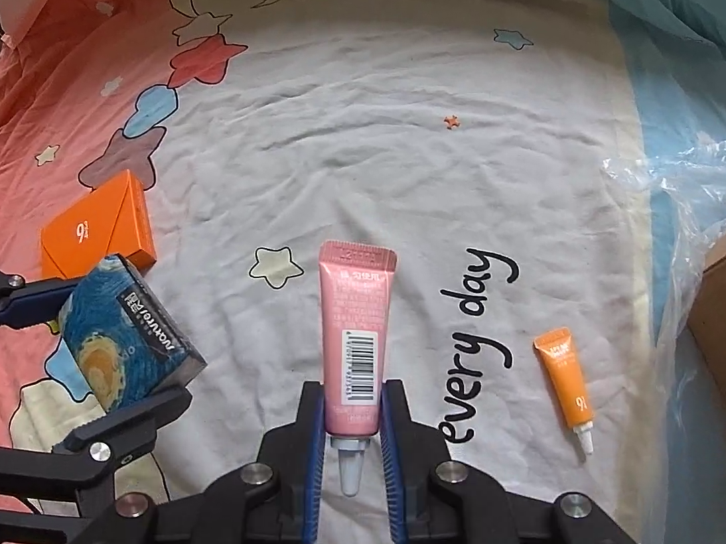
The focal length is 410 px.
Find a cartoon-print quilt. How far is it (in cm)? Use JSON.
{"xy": [406, 45], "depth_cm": 29.7}
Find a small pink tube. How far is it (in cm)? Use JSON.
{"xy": [354, 272], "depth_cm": 12.5}
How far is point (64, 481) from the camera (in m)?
0.091
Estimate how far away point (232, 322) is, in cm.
24.6
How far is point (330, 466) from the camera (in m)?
0.214
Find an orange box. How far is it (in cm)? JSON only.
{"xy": [107, 222], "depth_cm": 25.9}
